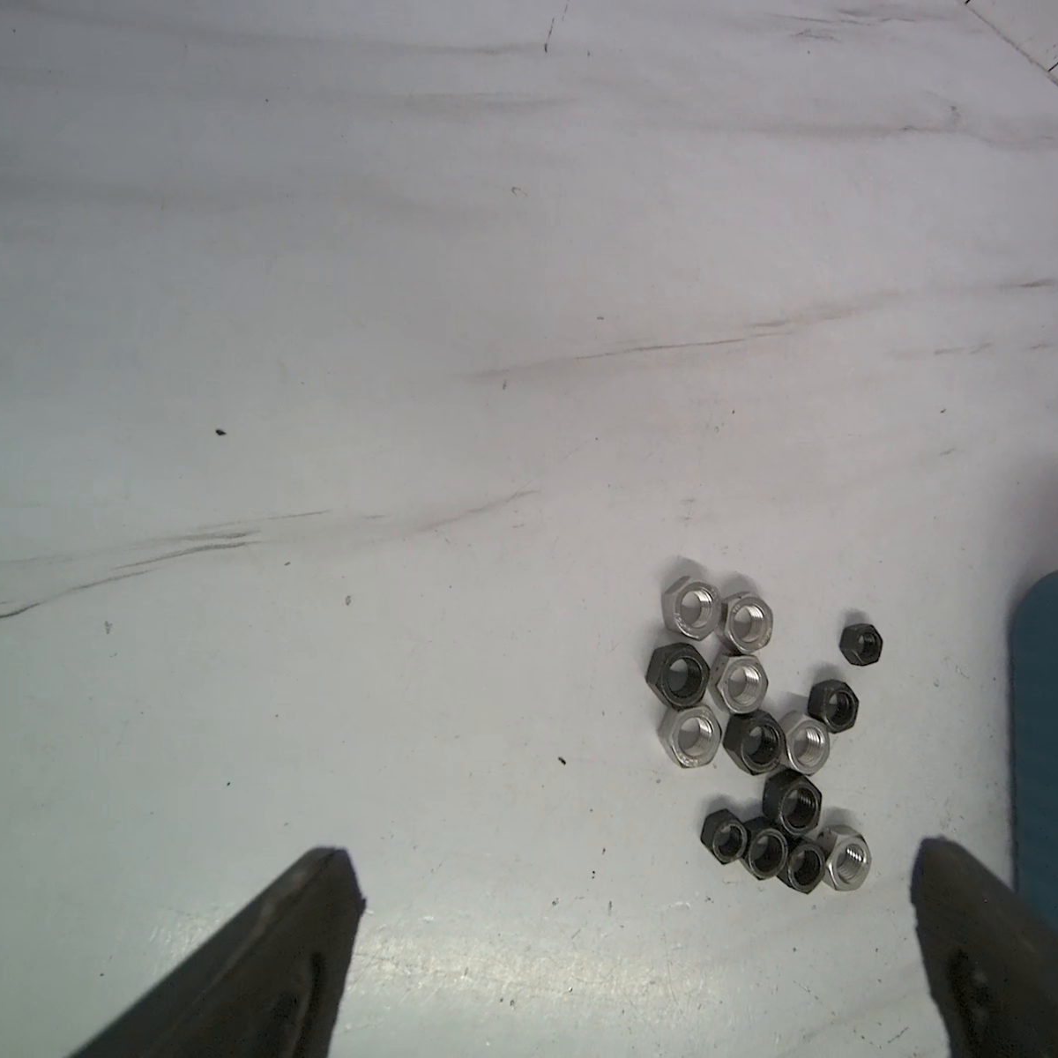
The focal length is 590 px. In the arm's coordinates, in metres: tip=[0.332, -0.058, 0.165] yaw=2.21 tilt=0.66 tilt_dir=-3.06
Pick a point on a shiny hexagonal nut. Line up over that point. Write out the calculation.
Shiny hexagonal nut: at (843, 843)
Spot straight below the gripper: (469, 698)
Gap right in the image ≈ 0.171 m
Gap up in the image ≈ -0.073 m
Image right, in the arm's axes = (cos(yaw), sin(yaw)) = (cos(2.21), sin(2.21)) = (-0.597, 0.803)
Image up, in the arm's axes = (-sin(yaw), cos(yaw)) = (-0.803, -0.597)
Move = gap right × image right + gap up × image up = 0.171 × (-0.597, 0.803) + (-0.073) × (-0.803, -0.597) = (-0.043, 0.181) m
Target = tip + move = (0.332, -0.058) + (-0.043, 0.181) = (0.289, 0.123) m
Distance to move = √((-0.043)² + 0.181²) = 0.186 m
Lined up before the move (within 0.02 m)? 0.186 ≥ 0.02, so no
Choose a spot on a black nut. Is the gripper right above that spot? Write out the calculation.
Black nut: at (678, 674)
Spot straight below the gripper: (469, 698)
Gap right in the image ≈ 0.090 m
Gap up in the image ≈ 0.004 m
Image right, in the arm's axes = (cos(yaw), sin(yaw)) = (cos(2.21), sin(2.21)) = (-0.597, 0.803)
Image up, in the arm's axes = (-sin(yaw), cos(yaw)) = (-0.803, -0.597)
Move = gap right × image right + gap up × image up = 0.090 × (-0.597, 0.803) + 0.004 × (-0.803, -0.597) = (-0.057, 0.070) m
Target = tip + move = (0.332, -0.058) + (-0.057, 0.070) = (0.275, 0.012) m
Distance to move = √((-0.057)² + 0.070²) = 0.090 m
Lined up (within 0.02 m)? 0.090 ≥ 0.02, so no
